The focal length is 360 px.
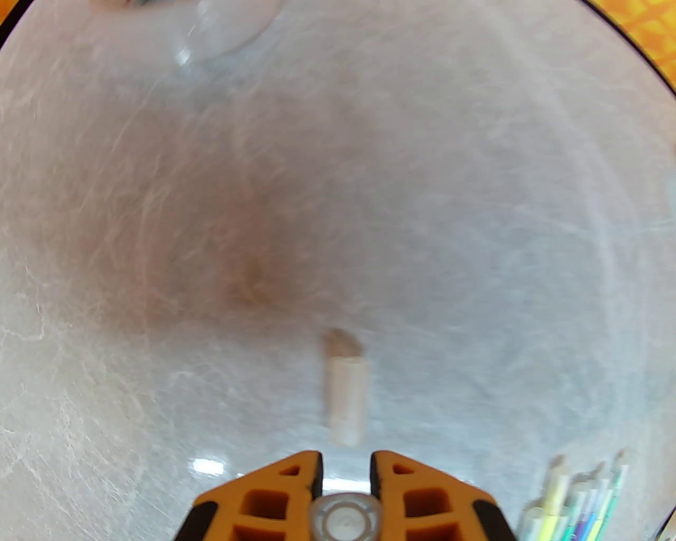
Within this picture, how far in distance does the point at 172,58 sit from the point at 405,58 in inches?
4.48

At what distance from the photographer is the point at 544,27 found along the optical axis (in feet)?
0.541

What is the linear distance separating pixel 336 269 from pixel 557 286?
4.82 inches

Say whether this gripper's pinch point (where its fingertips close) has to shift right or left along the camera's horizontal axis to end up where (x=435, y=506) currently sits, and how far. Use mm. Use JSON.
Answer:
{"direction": "right", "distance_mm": 29}

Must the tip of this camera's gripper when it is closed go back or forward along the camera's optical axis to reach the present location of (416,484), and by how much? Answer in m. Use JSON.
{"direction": "back", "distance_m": 0.023}

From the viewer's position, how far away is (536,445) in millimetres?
168

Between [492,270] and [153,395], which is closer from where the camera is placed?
[153,395]

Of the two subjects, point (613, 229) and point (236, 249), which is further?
point (613, 229)

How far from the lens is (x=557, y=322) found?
0.166 m

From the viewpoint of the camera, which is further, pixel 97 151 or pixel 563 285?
pixel 563 285

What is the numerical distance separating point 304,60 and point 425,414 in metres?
0.174

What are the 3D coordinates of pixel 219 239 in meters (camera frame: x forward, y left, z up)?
(0.136, 0.047, 0.018)

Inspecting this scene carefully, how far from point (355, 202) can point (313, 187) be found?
18 mm

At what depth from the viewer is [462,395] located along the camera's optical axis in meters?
0.156

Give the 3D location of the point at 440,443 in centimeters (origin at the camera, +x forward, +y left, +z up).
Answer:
(15.5, -5.1, -7.7)

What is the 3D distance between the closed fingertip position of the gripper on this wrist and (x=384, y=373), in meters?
0.063

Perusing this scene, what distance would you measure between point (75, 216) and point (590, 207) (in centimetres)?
27.7

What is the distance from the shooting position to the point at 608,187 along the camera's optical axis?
6.84 inches

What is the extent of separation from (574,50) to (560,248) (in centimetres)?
17.0

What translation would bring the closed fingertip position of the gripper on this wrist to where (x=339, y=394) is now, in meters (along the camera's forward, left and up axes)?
(0.054, -0.006, -0.001)

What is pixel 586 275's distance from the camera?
0.170m

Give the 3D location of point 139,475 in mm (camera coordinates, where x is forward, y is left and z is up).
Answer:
(131, 95, -92)

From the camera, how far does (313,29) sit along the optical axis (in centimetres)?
13.9

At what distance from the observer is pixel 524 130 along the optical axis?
0.524 ft

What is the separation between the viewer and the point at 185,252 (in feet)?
0.438
